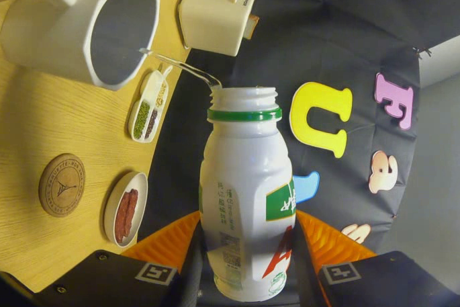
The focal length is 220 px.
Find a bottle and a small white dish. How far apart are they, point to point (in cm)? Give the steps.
Bottle: at (244, 179), depth ≈ 9.4 cm
Small white dish: at (134, 180), depth ≈ 37.6 cm
Offset in the image plane ≈ 24.4 cm
Depth offset = 37.6 - 9.4 = 28.2 cm
Total distance = √(offset in the image plane² + depth offset²) = √(24.4² + 28.2²) = 37.3 cm
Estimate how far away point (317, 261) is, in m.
0.078
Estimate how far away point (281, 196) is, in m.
0.101
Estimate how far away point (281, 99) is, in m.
0.861
